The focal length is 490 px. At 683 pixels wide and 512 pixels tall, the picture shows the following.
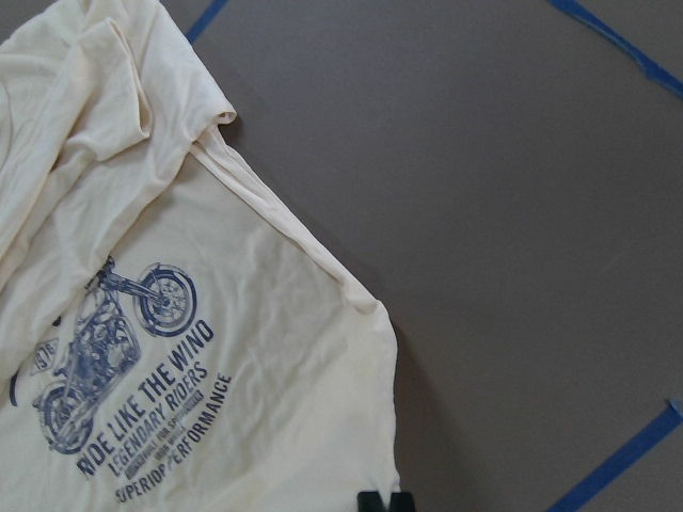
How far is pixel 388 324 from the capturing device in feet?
0.94

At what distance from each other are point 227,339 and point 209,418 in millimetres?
55

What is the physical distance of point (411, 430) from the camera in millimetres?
303

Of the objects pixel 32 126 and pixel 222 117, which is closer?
pixel 222 117

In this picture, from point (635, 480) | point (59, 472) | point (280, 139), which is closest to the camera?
point (635, 480)

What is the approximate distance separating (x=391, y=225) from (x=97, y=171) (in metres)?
0.23

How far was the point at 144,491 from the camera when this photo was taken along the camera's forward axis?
1.141ft

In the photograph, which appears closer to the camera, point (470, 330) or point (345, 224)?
point (470, 330)

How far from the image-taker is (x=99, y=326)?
1.217 feet

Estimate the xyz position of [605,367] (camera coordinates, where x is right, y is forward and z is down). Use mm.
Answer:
(148, 277, 64)

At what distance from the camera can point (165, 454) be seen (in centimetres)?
34.6

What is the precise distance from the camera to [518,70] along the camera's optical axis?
0.30m

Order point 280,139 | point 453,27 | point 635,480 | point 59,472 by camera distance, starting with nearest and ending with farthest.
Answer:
point 635,480 < point 453,27 < point 280,139 < point 59,472

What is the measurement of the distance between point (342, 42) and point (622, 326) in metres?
0.25

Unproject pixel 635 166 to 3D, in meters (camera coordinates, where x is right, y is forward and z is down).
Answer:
(0.166, 0.280, -0.050)

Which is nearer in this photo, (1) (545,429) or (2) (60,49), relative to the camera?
(1) (545,429)

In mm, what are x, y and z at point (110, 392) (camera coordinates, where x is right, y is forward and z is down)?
(-171, 363, 101)

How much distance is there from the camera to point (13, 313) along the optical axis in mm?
386

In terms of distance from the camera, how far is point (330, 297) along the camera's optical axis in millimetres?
321

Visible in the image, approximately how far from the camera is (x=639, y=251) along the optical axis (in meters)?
0.28

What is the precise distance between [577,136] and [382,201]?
0.12 m

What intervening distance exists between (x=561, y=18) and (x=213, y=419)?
338mm
